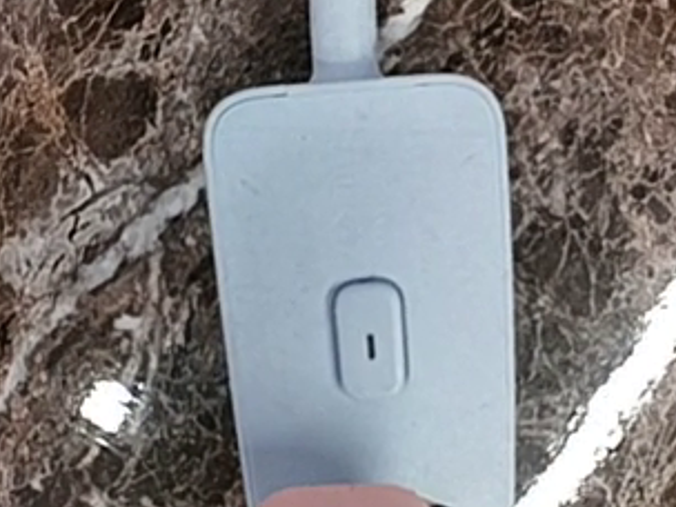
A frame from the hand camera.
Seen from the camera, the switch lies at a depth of 11.2 centimetres.
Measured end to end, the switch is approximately 1.8 centimetres.
